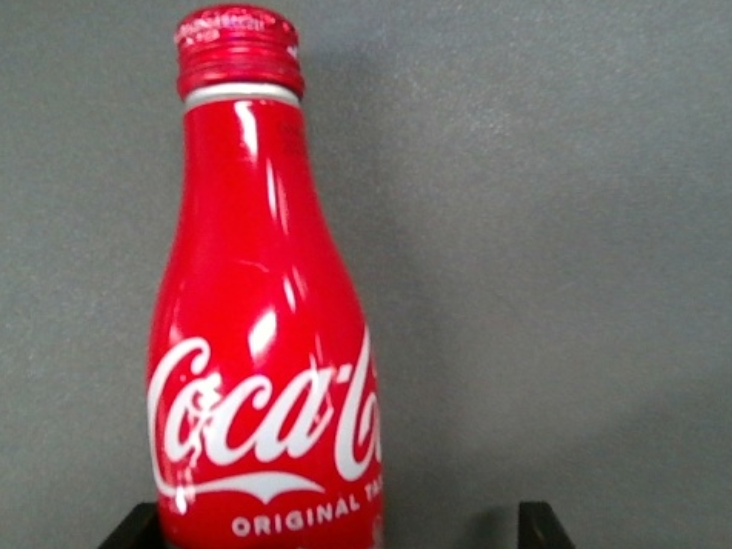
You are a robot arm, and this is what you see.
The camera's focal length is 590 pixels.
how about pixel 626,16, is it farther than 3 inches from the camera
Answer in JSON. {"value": true}
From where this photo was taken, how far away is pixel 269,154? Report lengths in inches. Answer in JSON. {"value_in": 5.0}
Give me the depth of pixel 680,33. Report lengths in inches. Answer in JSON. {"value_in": 6.3}
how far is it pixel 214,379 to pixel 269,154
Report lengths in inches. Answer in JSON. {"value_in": 1.9}
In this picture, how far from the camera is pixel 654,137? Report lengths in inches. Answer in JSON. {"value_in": 6.3}
